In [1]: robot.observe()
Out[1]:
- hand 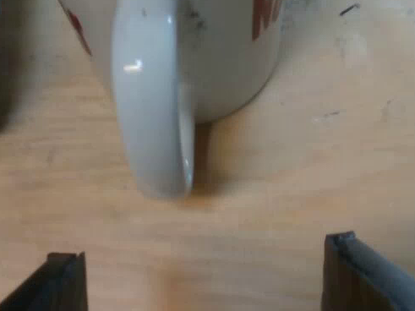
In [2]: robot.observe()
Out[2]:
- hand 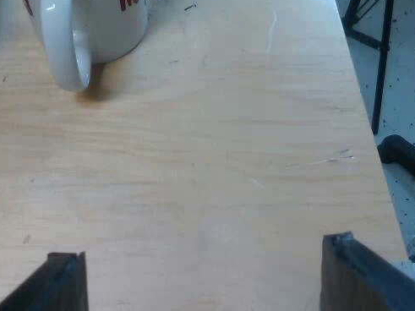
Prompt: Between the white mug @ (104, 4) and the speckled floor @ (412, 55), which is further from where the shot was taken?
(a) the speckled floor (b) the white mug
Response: a

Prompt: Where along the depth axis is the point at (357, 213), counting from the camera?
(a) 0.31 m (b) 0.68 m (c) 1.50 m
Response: a

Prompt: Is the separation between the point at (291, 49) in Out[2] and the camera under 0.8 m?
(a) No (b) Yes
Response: b

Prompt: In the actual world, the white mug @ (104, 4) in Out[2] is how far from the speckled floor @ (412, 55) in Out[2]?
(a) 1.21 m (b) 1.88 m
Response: a

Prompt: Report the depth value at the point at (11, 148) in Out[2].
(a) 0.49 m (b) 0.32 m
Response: b

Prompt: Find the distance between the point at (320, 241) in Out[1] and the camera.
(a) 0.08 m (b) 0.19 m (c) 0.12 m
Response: b

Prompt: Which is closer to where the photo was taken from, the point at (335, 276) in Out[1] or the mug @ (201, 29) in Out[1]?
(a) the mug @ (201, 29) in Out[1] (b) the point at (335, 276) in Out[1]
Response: b

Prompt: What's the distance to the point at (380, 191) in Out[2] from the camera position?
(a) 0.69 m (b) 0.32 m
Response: b

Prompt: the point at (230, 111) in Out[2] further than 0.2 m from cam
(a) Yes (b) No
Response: a

